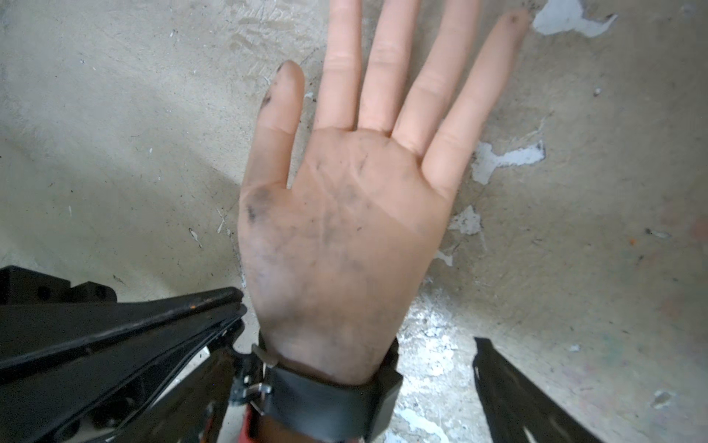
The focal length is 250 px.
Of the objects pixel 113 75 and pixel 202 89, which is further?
pixel 113 75

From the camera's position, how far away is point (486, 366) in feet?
0.290

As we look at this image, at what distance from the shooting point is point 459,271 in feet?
0.436

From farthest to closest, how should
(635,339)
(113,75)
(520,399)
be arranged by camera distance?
(113,75)
(635,339)
(520,399)

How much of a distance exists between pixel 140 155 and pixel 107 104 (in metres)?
0.050

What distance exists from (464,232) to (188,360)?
0.494 ft

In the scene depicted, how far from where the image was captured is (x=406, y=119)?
10.2cm

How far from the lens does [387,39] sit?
0.105 m

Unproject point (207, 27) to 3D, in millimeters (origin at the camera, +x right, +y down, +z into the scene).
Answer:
(-96, -120, 165)

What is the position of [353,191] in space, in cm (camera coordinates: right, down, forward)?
(0.0, -1.1, 9.9)

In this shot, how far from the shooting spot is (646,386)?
11.5 centimetres

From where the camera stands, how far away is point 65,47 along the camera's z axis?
201mm

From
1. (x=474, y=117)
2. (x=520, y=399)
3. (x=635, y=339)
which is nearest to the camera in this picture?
(x=520, y=399)

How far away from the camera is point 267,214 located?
10.1cm

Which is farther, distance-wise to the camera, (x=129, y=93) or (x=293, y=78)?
(x=129, y=93)

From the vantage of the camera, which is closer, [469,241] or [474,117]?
[474,117]

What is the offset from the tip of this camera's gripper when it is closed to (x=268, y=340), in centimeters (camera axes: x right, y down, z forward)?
(-3.5, -0.4, 0.8)

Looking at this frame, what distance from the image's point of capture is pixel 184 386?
7.3cm

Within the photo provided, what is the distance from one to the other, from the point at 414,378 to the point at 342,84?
0.150 metres

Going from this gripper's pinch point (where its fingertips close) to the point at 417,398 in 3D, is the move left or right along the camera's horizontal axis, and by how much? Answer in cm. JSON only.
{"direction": "right", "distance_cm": 3.7}

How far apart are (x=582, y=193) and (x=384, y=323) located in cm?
10.9

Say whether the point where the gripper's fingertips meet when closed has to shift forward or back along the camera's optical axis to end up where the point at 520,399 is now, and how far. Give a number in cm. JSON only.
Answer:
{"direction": "back", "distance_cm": 2.4}

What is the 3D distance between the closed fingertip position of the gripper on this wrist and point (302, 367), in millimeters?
21

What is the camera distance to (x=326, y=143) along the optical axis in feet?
0.352

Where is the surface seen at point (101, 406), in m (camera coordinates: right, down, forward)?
(-0.106, 0.073, 0.105)

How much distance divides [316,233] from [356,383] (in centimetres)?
5.7

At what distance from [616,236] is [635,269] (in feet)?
0.053
